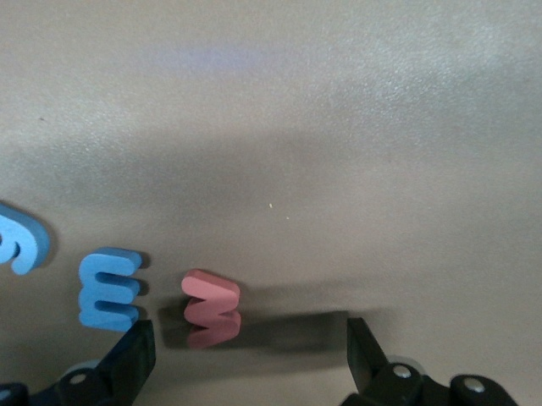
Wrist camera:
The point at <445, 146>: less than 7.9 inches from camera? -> yes
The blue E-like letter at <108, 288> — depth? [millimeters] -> 142 millimeters
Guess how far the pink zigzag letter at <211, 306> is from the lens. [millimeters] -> 144 millimeters
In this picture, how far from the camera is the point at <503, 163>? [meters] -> 0.133 meters
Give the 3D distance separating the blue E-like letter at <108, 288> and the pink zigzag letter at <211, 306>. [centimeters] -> 4.5 centimeters
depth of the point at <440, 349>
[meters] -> 0.154 meters
